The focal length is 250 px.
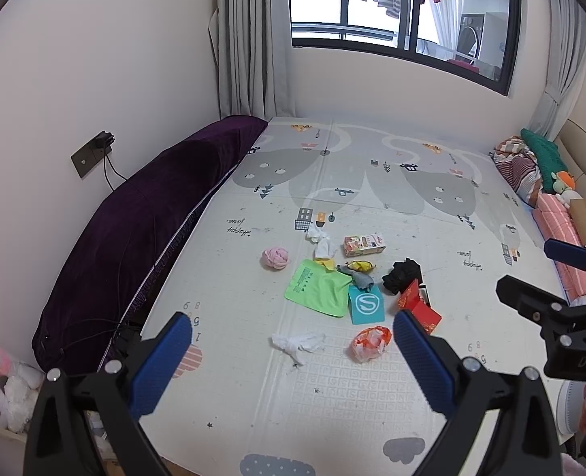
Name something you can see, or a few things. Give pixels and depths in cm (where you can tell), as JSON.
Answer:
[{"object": "teal packet", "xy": [365, 304], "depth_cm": 61.4}, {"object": "crumpled white tissue", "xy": [298, 343], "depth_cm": 55.9}, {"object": "black cloth", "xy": [402, 274], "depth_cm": 61.9}, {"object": "window", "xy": [396, 26]}, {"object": "green pouch", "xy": [317, 287], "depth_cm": 66.6}, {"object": "orange-white wrapper", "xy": [369, 343], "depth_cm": 51.9}]

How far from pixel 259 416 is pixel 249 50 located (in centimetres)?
161.8

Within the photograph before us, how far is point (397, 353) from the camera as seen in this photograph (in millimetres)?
531

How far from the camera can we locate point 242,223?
833 mm

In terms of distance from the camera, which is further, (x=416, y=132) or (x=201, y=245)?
(x=416, y=132)

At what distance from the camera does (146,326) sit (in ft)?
1.919

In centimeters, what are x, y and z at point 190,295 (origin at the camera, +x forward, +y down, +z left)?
(65.4, 16.1, 29.0)

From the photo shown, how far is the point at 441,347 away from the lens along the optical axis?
0.082 m

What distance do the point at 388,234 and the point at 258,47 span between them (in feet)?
3.970

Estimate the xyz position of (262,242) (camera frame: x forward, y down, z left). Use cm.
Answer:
(77.4, 1.4, 9.6)

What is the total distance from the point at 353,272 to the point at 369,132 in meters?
1.028

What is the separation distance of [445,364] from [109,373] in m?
0.126

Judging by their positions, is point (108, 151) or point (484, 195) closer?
point (108, 151)

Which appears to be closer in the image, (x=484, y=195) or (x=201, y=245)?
(x=201, y=245)

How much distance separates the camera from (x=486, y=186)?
3.363 ft

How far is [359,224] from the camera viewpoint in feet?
2.655

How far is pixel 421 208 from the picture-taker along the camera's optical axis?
873 millimetres

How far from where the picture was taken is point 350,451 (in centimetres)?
38.0
